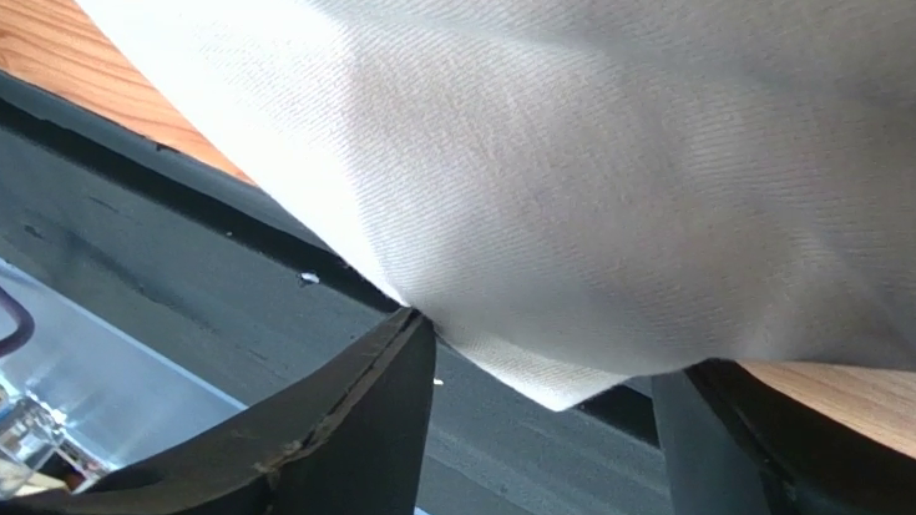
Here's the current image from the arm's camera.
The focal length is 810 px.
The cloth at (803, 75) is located 78 millimeters from the end effector's fingertips.
